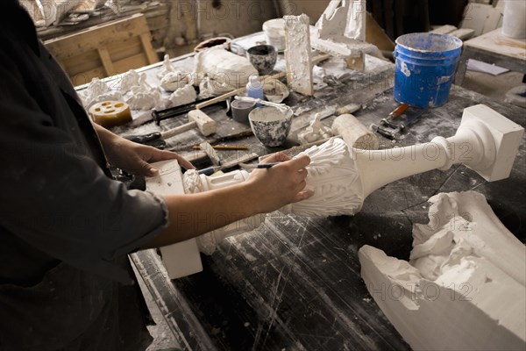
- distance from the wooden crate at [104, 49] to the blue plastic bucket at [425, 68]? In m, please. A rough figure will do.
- 1.5 m
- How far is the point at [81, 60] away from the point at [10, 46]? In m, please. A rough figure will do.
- 1.7 m
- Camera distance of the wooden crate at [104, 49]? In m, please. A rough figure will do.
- 2.4 m
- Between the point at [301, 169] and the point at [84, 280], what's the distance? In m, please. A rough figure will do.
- 0.5 m
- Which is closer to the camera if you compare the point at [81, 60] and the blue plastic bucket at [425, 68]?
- the blue plastic bucket at [425, 68]
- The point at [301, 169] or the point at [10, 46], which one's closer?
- the point at [10, 46]
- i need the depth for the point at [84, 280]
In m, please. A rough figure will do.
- 0.9 m
